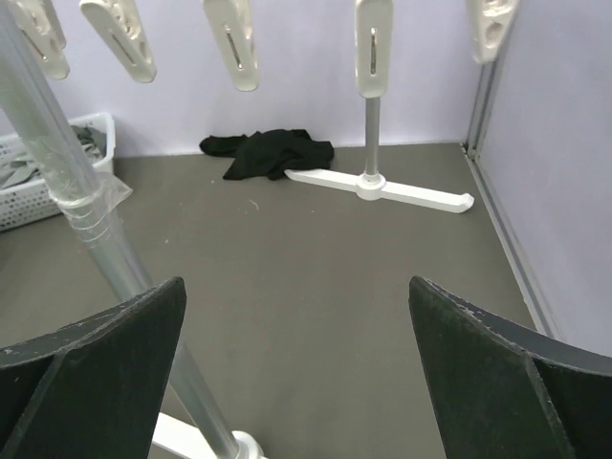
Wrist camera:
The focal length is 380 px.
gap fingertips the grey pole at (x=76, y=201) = 0.12 metres
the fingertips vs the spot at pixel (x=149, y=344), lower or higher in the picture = higher
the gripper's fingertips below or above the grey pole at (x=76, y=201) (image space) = below
